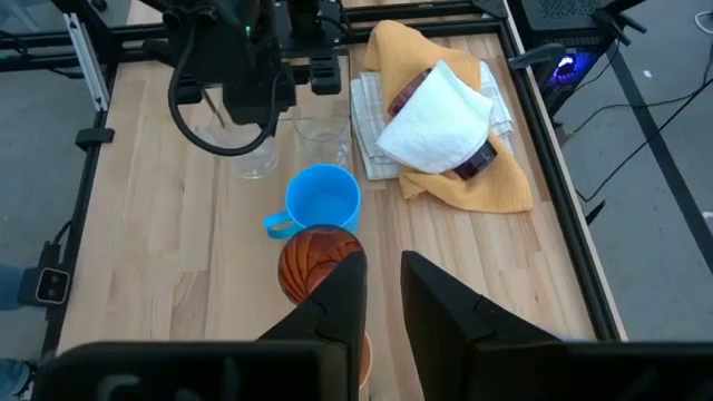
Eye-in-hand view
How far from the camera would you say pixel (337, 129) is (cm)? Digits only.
60.8

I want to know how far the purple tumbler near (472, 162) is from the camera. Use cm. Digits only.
51.2

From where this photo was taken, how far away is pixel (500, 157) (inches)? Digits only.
21.2

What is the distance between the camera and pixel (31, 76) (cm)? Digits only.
177.7

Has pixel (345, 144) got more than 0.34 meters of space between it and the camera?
yes

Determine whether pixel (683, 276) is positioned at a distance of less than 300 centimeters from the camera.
yes

